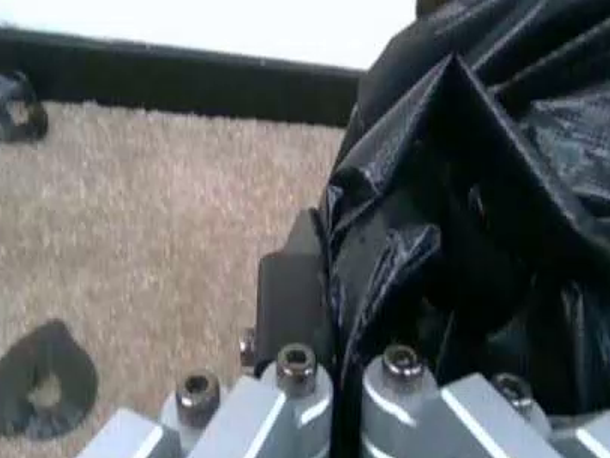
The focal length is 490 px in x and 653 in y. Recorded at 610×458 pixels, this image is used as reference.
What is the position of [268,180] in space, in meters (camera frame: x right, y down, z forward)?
(-0.034, -0.033, 0.451)

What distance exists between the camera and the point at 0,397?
282 mm

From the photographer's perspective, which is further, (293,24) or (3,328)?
(293,24)

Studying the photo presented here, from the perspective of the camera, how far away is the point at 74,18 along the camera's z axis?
39.3 centimetres

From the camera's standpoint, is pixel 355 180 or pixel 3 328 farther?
pixel 3 328

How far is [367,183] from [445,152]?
2.5cm

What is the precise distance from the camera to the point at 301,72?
47.7cm

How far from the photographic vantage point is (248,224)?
416 mm

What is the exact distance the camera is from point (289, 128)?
0.498 metres

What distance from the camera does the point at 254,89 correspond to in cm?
47.1

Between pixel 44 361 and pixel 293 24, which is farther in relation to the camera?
pixel 293 24

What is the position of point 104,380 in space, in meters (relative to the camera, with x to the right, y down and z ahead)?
(-0.130, 0.074, 0.308)

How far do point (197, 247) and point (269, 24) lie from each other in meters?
0.169

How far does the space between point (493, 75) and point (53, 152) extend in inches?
14.52

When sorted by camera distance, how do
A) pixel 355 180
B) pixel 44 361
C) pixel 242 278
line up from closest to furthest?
pixel 355 180 < pixel 44 361 < pixel 242 278

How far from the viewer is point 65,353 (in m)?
0.309

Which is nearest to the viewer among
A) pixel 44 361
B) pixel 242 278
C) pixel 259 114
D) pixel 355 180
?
pixel 355 180

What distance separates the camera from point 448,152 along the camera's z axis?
131 mm

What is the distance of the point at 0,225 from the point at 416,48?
1.087 ft

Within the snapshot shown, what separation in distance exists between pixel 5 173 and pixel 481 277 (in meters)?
0.371

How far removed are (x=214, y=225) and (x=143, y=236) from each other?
0.058 meters

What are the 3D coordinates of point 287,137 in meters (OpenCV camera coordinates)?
(-0.017, -0.069, 0.491)

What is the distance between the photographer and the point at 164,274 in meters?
0.365
